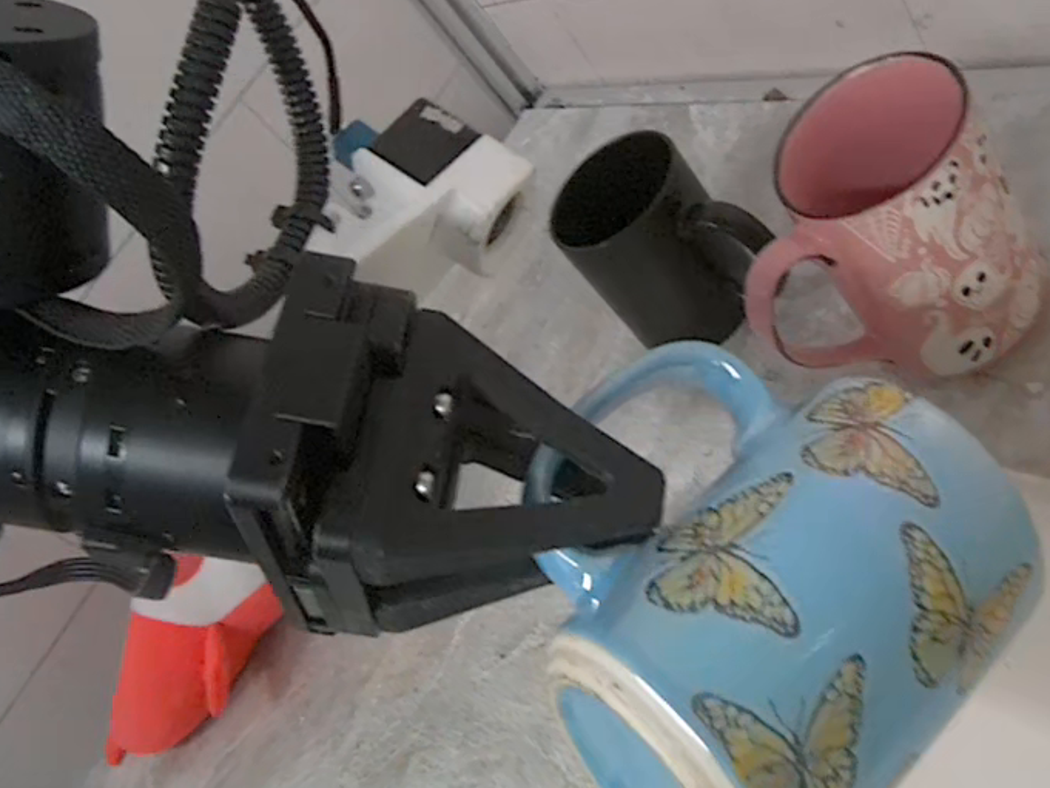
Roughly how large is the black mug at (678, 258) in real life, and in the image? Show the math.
Actual span ~ 12.3 cm
Edge pixels: (582, 162), (742, 322)
Span in pixels = sqrt((742 - 582)**2 + (322 - 162)**2) = 226 px
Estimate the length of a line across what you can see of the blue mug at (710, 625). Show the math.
Actual span ~ 12.5 cm
Edge pixels: (591, 774), (901, 390)
Span in pixels = sqrt((901 - 591)**2 + (774 - 390)**2) = 494 px
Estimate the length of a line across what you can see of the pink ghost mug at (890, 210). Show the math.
Actual span ~ 10.5 cm
Edge pixels: (782, 202), (1023, 222)
Span in pixels = sqrt((1023 - 782)**2 + (222 - 202)**2) = 242 px
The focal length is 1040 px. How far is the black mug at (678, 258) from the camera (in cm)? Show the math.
Distance from the camera = focal length * actual span / span in pixels = 1040 * 12.3 / 226 = 56.6 cm
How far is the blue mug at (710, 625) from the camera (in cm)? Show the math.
Distance from the camera = focal length * actual span / span in pixels = 1040 * 12.5 / 494 = 26.3 cm
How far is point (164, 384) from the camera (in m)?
0.268
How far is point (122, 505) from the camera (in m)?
0.269
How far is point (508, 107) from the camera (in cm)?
93.1
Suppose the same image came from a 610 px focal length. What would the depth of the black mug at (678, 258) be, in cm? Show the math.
Distance from the camera = focal length * actual span / span in pixels = 610 * 12.3 / 226 = 33.2 cm
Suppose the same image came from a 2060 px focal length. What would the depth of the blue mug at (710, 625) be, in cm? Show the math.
Distance from the camera = focal length * actual span / span in pixels = 2060 * 12.5 / 494 = 52.1 cm
